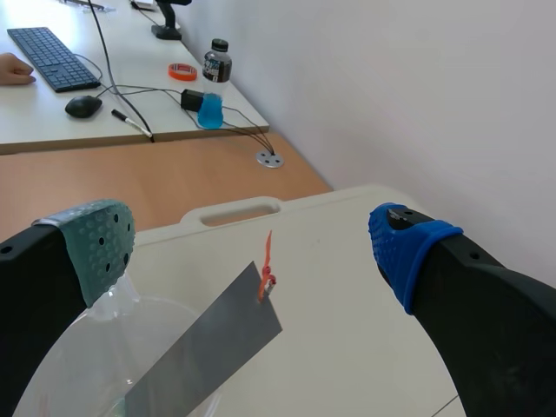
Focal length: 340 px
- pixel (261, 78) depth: 40.4 in
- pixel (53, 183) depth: 25.4 in
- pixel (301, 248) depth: 15.1 in
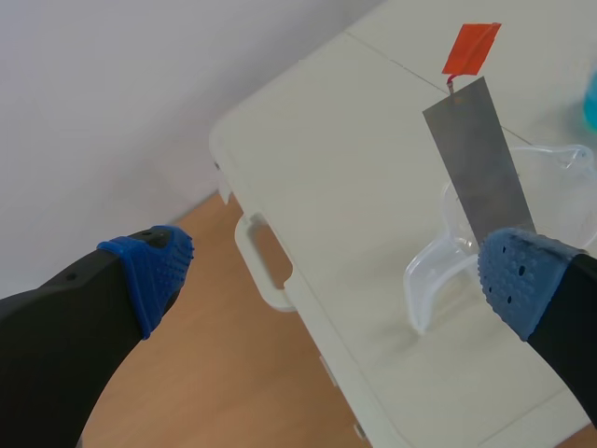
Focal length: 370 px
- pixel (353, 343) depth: 12.2 in
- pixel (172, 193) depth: 30.6 in
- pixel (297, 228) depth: 15.6 in
